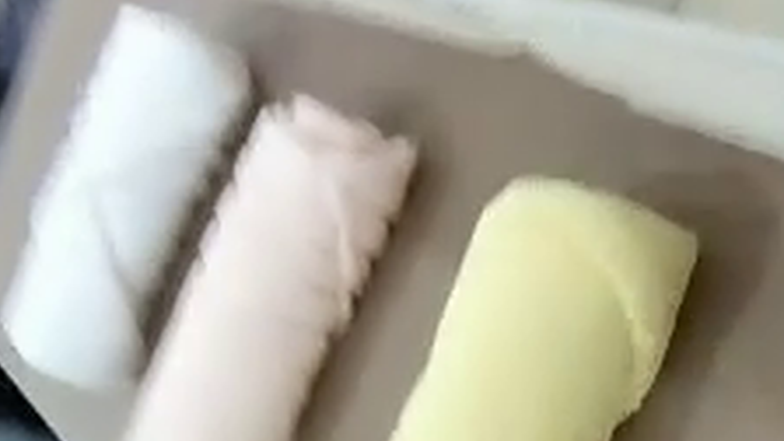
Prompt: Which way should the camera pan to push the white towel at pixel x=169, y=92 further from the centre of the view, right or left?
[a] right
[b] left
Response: [a] right

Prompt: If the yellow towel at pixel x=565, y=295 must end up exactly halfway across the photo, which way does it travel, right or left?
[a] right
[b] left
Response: [b] left

